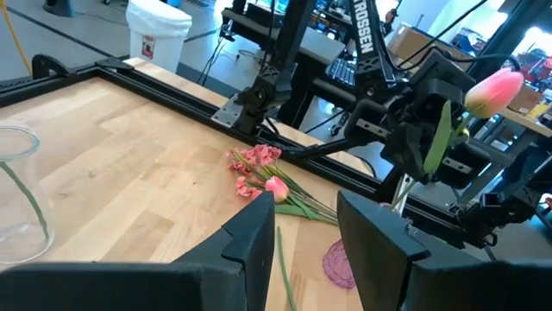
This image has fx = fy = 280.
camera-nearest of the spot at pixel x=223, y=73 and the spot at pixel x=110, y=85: the spot at pixel x=110, y=85
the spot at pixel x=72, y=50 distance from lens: 2.7 metres
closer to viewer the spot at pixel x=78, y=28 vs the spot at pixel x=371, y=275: the spot at pixel x=371, y=275
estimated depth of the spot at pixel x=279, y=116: 1.2 metres
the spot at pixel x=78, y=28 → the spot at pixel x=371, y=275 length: 4.1 metres
